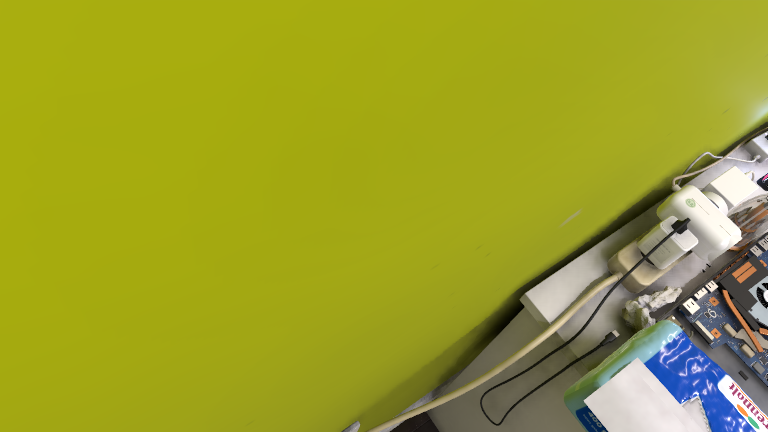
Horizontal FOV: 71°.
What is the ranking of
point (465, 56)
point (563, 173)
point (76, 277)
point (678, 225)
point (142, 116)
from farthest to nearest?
point (678, 225), point (563, 173), point (465, 56), point (76, 277), point (142, 116)

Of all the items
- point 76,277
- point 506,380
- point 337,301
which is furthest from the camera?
point 506,380

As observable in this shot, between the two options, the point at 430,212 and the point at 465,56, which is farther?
the point at 430,212

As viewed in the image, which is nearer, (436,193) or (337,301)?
(436,193)

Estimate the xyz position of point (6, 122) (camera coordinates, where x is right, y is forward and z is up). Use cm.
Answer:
(-6.5, 9.3, 1.6)

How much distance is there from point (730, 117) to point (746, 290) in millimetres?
225

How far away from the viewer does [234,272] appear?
0.189 meters

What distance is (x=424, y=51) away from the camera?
0.151 meters

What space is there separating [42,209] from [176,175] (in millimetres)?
29

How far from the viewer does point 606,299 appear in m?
0.681

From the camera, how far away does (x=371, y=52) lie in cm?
13.7

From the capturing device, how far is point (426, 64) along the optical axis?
0.514 ft

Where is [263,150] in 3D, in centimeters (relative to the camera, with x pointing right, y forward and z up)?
(-3.2, 14.3, 1.7)

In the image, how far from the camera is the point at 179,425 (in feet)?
0.962

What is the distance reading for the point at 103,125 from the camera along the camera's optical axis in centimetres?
10.6

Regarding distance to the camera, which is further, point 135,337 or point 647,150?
point 647,150

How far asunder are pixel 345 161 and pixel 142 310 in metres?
0.080

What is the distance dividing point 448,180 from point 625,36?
96 millimetres

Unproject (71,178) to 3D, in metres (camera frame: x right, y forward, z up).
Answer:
(-0.065, 0.112, 0.008)

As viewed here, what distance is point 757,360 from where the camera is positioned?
64.4 cm

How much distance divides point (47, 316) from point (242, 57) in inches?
3.56

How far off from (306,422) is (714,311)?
50.9cm

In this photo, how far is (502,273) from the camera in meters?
0.529
